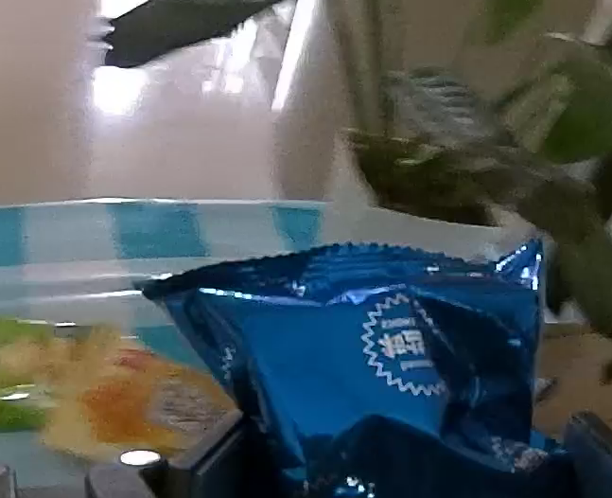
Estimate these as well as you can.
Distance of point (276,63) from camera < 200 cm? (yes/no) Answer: Yes.
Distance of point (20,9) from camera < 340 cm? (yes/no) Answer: Yes.
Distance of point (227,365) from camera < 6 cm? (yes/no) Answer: No.
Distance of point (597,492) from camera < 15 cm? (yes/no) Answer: Yes.
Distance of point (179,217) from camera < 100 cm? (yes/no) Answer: Yes.
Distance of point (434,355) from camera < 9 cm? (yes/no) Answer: No.
